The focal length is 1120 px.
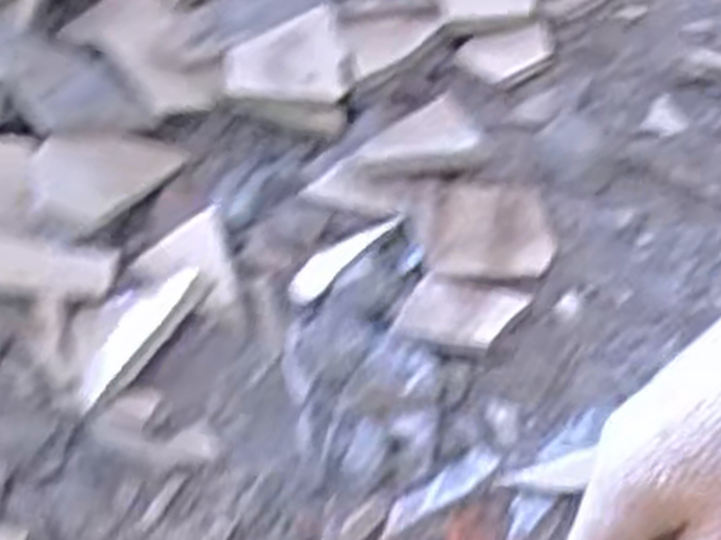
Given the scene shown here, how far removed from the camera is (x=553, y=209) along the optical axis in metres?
0.641

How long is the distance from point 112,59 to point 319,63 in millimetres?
130

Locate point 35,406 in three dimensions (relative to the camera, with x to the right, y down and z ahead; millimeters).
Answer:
(-174, 73, 617)

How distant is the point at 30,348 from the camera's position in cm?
63.6

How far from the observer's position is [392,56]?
0.666m

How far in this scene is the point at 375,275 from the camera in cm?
61.7

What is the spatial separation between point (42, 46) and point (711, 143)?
1.279 feet

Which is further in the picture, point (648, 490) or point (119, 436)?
point (119, 436)

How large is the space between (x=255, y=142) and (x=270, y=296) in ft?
0.351

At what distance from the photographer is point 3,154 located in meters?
0.654

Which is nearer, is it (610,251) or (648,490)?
(648,490)

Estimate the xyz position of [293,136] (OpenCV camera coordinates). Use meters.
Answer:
(-0.040, -0.081, 0.686)

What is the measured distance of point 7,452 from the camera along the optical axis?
1.977 ft

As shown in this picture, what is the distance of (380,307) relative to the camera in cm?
61.7

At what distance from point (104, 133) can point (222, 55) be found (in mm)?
84

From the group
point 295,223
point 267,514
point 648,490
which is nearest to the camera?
point 648,490

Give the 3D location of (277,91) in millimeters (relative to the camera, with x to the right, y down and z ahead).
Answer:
(-48, -103, 659)

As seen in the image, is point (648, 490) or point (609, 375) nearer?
point (648, 490)

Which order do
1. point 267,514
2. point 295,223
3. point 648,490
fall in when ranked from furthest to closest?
point 295,223 → point 267,514 → point 648,490

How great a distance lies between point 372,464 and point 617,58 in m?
0.292

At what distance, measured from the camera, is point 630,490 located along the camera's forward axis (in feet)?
1.365

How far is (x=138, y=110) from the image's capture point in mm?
686

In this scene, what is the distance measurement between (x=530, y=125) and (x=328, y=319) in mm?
168
